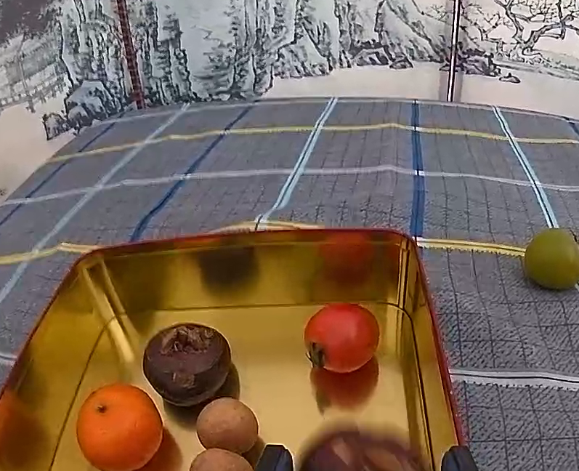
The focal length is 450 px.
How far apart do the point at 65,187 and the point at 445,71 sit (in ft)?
1.814

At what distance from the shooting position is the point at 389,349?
0.690ft

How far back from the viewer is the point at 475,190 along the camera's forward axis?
341mm

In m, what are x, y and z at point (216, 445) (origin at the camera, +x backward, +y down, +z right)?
(-0.159, 0.079, -0.031)

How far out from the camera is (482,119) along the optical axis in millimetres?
495

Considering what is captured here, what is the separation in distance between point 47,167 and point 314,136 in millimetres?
348

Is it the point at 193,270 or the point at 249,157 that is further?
the point at 249,157

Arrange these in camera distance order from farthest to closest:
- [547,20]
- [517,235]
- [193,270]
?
[547,20] > [517,235] > [193,270]

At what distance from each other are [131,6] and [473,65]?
0.535 m

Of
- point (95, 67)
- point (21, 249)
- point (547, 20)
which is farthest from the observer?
point (95, 67)

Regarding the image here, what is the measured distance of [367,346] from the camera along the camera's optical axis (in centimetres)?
19.0

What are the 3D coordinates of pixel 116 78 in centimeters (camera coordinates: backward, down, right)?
(-67.9, -27.1, -29.1)

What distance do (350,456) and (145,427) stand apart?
107mm

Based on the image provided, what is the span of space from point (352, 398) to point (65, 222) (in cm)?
31.8

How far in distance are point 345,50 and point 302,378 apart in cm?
57.2

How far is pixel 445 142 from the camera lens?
429 millimetres

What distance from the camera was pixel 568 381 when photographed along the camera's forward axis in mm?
179

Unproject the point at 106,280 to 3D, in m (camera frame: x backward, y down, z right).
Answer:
(-0.236, 0.020, -0.103)

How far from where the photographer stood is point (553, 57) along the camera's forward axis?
58.4 cm

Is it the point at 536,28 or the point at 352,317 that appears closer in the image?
the point at 352,317

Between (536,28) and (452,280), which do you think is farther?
(536,28)

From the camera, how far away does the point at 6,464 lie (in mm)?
142

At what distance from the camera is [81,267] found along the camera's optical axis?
8.71 inches
